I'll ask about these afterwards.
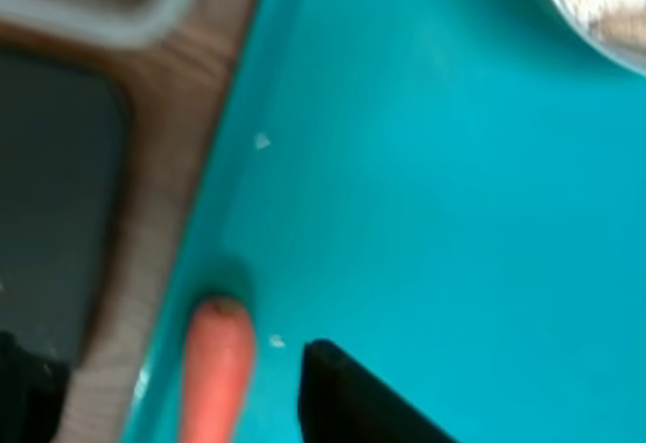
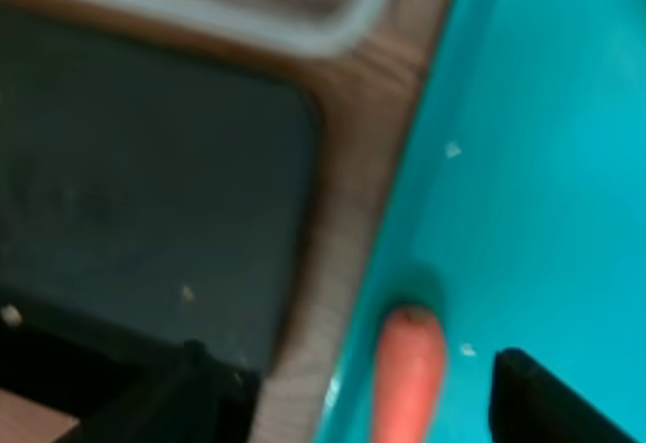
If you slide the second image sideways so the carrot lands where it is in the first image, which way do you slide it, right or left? Left.
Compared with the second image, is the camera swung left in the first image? No.
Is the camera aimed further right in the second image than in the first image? No.
